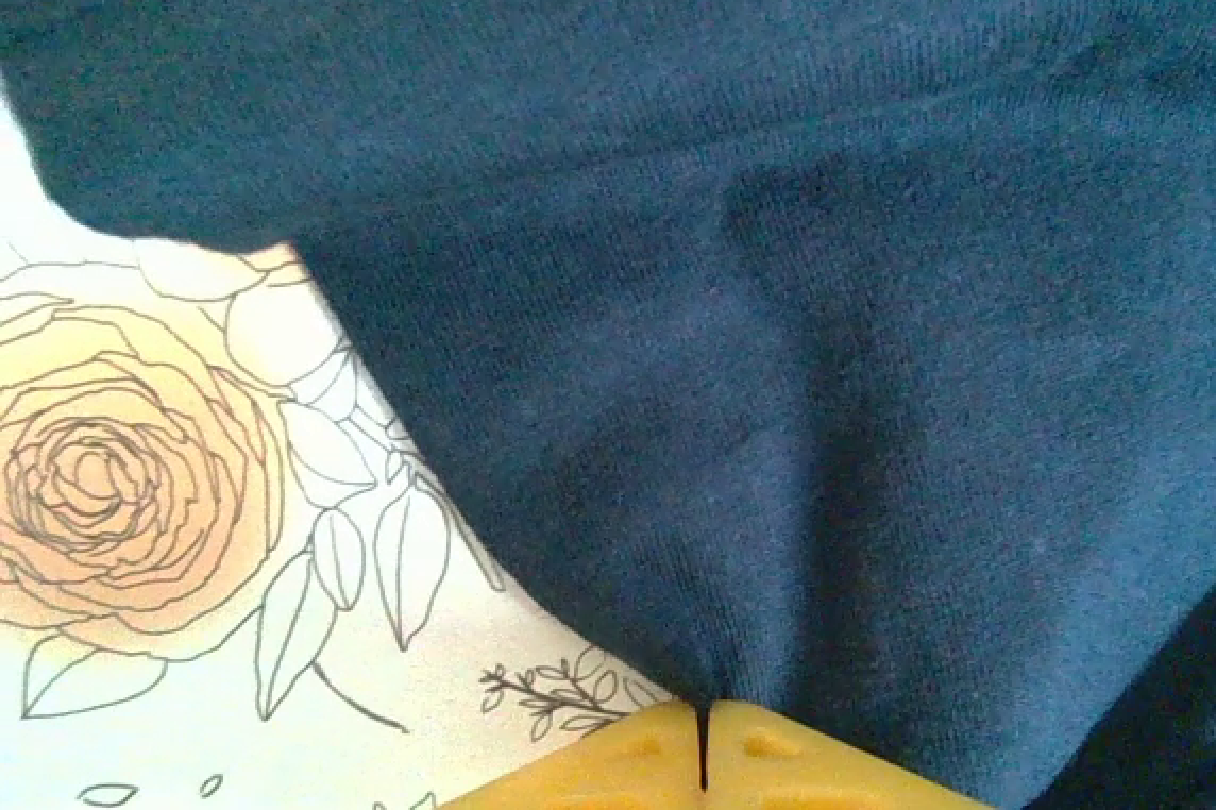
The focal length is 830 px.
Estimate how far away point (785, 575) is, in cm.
9.3
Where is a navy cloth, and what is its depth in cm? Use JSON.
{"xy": [857, 307], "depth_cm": 9.1}
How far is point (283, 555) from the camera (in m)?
0.088
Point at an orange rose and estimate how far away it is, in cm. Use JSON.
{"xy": [149, 534], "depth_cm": 8.7}
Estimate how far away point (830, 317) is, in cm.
9.1
